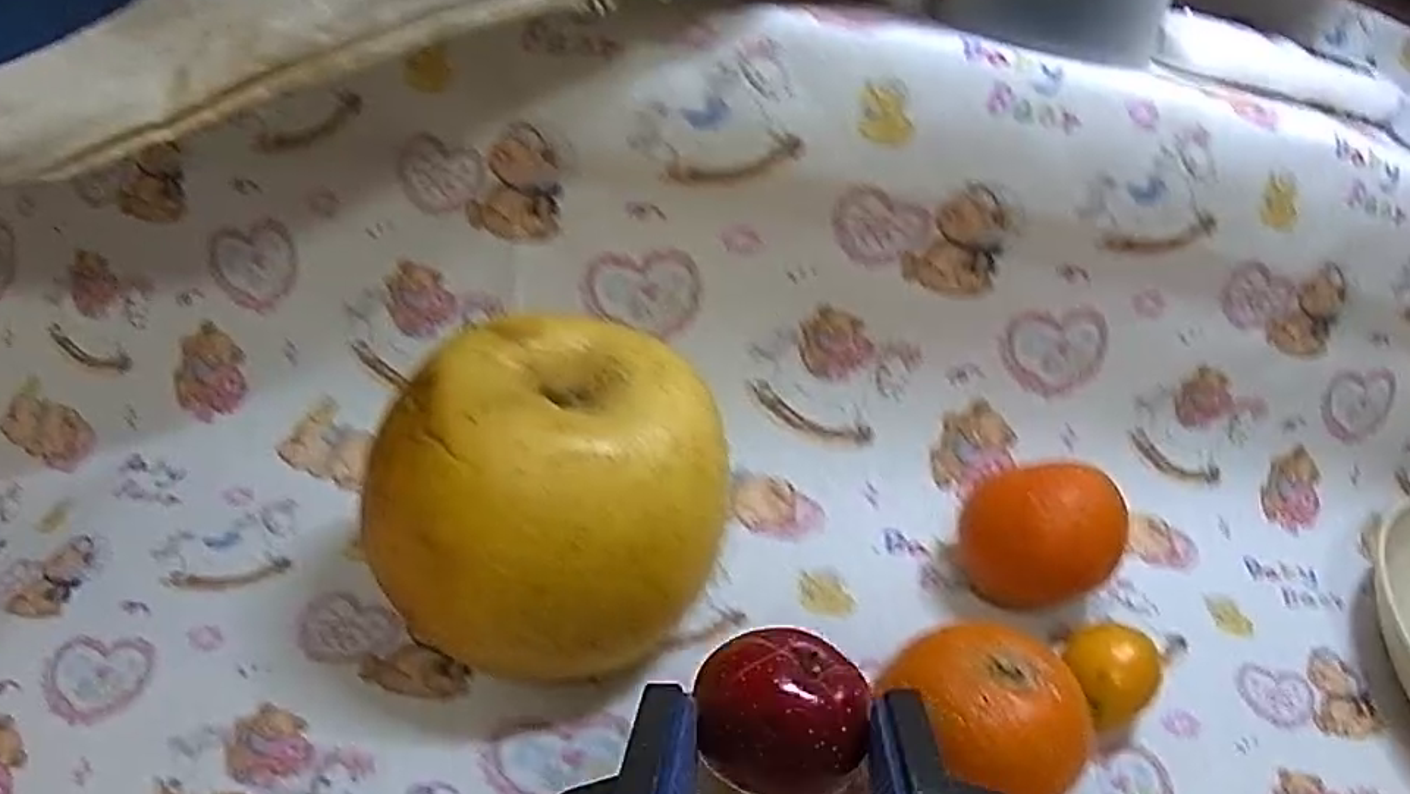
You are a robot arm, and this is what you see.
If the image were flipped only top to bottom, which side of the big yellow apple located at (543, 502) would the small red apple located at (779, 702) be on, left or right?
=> right
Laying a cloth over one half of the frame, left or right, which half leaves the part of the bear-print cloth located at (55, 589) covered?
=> left
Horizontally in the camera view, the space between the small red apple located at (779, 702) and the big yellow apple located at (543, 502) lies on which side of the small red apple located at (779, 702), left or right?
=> left
